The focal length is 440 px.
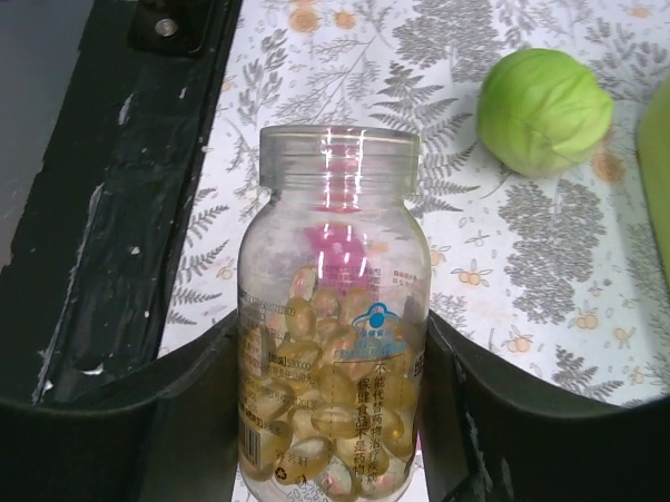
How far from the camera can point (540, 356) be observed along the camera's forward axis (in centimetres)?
32.7

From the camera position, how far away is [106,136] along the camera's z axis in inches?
14.58

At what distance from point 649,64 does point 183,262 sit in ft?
1.538

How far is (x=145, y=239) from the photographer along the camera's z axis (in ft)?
1.137

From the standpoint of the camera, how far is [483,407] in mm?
73

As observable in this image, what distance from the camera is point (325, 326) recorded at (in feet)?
0.319

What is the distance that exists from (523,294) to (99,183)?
0.353m

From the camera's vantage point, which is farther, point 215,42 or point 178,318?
point 215,42

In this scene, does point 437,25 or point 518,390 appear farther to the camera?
point 437,25

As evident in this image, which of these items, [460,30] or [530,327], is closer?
[530,327]

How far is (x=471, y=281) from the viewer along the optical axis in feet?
1.126

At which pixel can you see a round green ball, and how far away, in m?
(542, 108), 0.296 m

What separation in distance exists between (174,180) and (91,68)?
13.9 centimetres

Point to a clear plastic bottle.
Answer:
(333, 320)

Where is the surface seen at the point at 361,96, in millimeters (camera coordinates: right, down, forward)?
(24, -138, 393)

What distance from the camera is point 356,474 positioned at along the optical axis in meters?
0.101

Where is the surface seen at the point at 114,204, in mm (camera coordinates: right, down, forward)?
(-179, -38, 353)

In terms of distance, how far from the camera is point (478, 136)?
38.5 cm

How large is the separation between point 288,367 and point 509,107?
27.9cm
